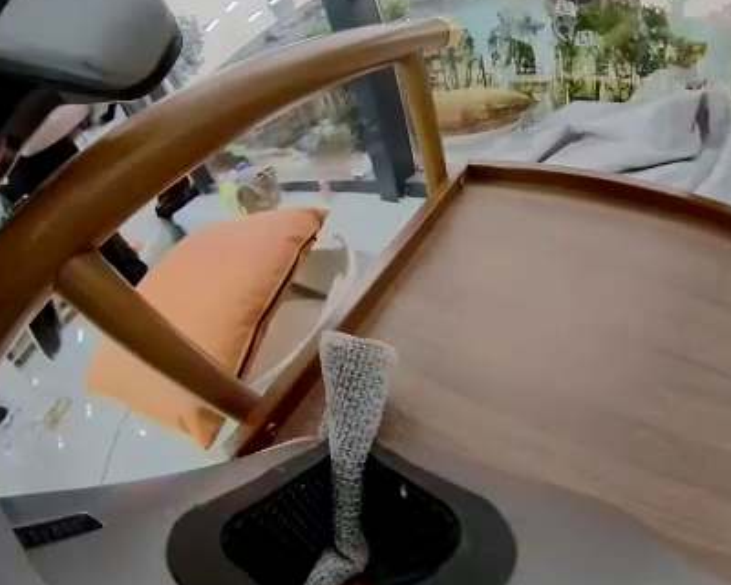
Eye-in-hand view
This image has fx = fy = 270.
Question: I'd like the distance from the camera to the point at (421, 490).
Answer: 6.5 centimeters.

Question: The point at (211, 187): how much farther than the point at (516, 121)?
Answer: 64.6 centimeters.

Question: Which one is closer up, the point at (582, 421) or the point at (353, 169)?
Answer: The point at (582, 421).

